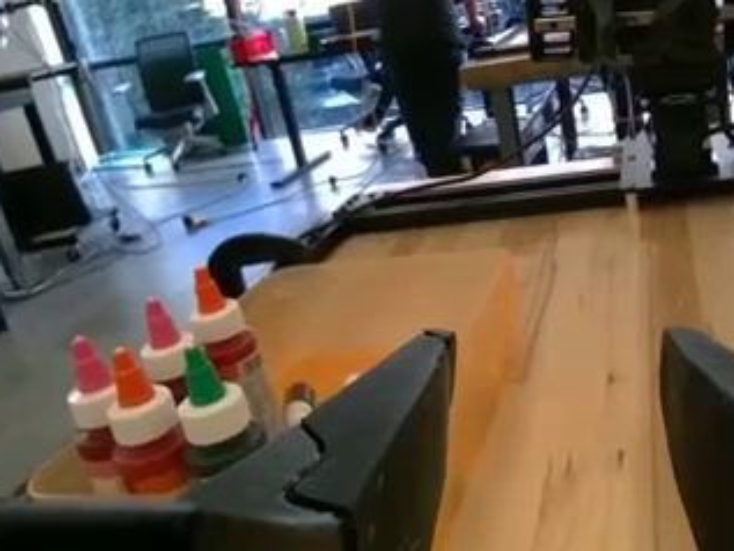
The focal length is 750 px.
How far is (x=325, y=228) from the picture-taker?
0.814m

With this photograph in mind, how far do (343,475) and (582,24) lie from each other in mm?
542

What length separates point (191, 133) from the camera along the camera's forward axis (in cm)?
533.3

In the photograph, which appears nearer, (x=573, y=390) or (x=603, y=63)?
(x=573, y=390)

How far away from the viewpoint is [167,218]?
4.486 m

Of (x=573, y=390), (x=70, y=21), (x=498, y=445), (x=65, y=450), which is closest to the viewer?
(x=65, y=450)

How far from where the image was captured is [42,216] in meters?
4.090

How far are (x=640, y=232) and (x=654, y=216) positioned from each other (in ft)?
0.132

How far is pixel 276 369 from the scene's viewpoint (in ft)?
1.844

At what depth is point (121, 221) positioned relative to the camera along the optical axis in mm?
4611

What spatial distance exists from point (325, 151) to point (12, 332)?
7.182 ft

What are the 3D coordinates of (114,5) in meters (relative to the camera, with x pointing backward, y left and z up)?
(-5.065, 1.604, 1.748)

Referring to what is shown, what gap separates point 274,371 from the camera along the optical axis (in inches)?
22.06

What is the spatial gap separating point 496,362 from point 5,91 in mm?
4082

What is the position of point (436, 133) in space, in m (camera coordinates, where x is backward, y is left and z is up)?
(-3.143, -0.298, 0.601)

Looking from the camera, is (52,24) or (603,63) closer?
(603,63)

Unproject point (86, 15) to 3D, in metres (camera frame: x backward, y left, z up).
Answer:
(-5.149, 1.800, 1.707)

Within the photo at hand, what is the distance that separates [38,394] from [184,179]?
2.749 meters

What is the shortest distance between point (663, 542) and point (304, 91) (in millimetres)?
4770

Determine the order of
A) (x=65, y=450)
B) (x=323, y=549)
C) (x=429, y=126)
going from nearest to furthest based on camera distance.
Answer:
1. (x=323, y=549)
2. (x=65, y=450)
3. (x=429, y=126)

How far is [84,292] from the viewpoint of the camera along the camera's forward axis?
3.663m

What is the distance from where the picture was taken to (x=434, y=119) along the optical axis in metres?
3.130
